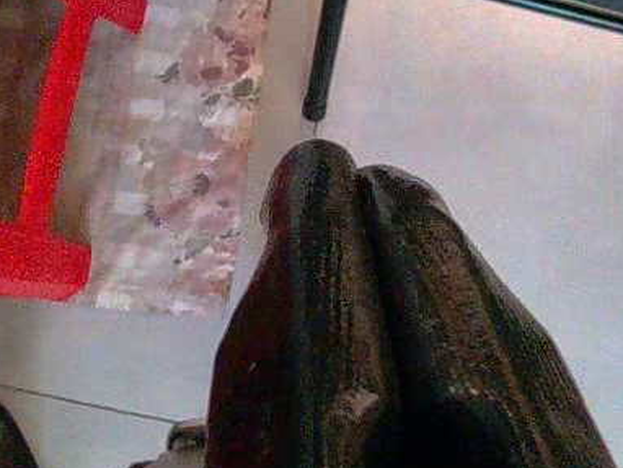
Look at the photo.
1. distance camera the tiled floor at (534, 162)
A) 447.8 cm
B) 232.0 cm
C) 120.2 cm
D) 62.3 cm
D
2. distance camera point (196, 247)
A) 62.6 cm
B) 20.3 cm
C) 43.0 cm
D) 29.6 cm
A
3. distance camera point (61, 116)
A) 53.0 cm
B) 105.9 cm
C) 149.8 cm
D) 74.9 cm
A
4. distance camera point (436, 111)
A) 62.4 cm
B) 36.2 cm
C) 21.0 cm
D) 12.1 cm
A
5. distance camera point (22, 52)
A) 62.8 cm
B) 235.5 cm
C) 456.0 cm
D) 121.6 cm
A
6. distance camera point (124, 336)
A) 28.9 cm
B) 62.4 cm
B
